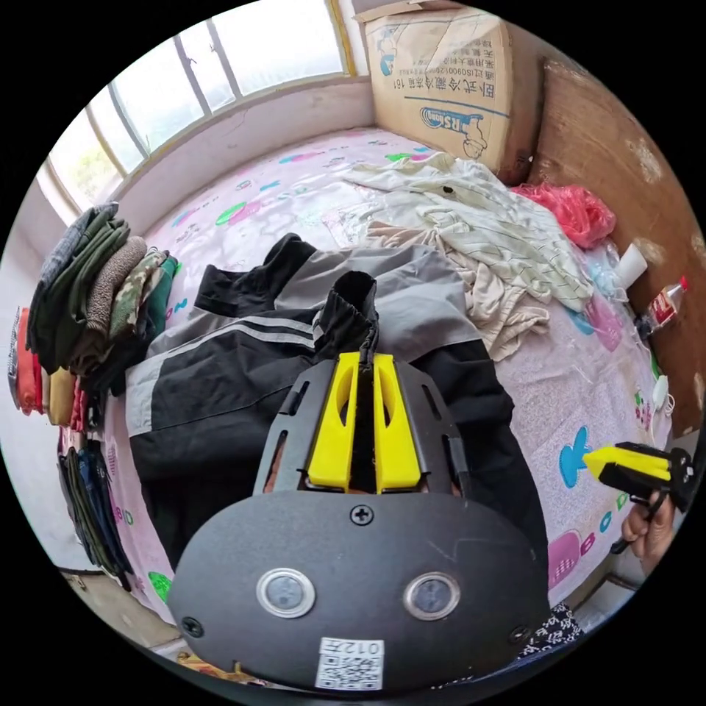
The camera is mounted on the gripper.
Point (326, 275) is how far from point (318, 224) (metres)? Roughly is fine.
0.23 metres

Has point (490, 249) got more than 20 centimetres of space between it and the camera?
yes

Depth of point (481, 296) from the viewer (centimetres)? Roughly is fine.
26 centimetres

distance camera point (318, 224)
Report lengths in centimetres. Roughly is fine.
42 centimetres

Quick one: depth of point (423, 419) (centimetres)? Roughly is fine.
8 centimetres

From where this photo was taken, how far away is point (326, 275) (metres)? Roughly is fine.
0.29 metres

